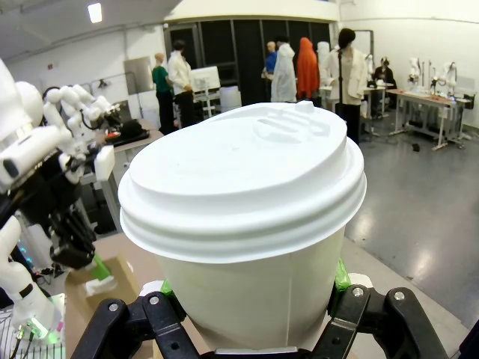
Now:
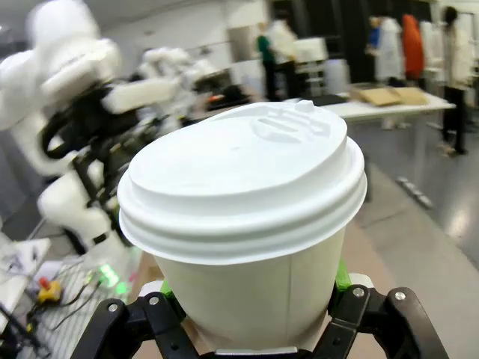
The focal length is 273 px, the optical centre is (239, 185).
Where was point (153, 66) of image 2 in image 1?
[55, 103]
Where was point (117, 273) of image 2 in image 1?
[45, 324]
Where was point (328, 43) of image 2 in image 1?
[222, 71]
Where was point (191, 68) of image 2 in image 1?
[93, 104]
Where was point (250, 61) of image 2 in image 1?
[146, 93]
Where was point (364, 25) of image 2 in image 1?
[262, 50]
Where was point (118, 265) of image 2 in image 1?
[45, 316]
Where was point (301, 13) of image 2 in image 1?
[198, 41]
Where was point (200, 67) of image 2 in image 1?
[101, 103]
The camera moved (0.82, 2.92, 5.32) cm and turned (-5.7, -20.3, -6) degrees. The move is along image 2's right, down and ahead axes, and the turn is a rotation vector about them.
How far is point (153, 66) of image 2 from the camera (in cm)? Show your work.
In image 1: (55, 103)
Lens distortion: too large to triangulate
Depth ≈ 191.6 cm
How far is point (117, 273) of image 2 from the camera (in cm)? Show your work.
In image 1: (45, 324)
Lens distortion: too large to triangulate
Depth ≈ 82.2 cm
